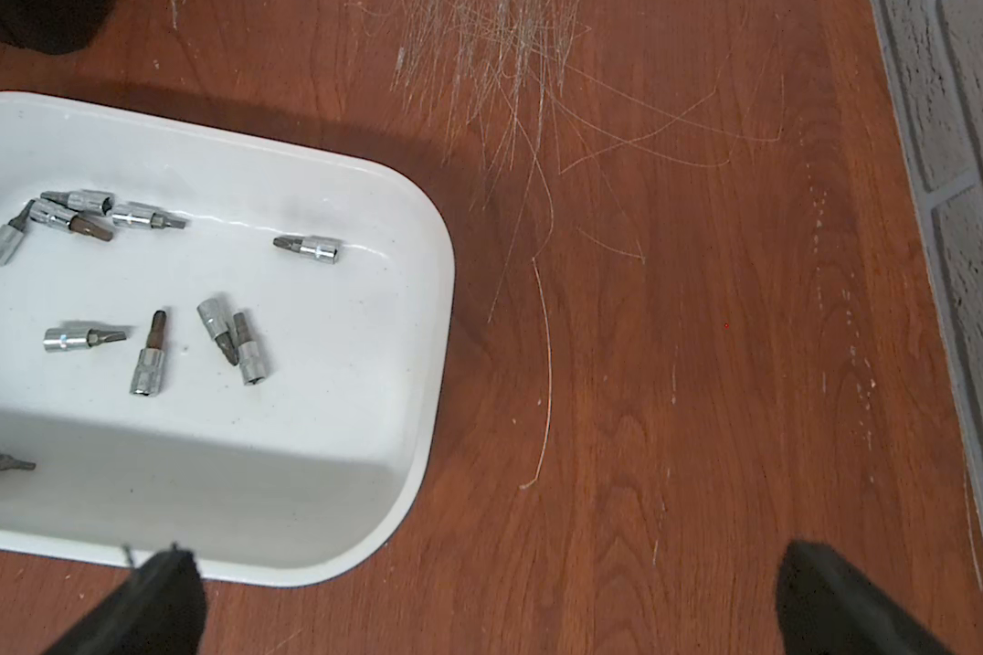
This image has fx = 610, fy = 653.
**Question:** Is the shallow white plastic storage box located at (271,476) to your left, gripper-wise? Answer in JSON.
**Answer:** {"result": true}

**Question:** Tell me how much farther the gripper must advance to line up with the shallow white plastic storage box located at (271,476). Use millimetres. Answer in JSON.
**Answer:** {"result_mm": 147}

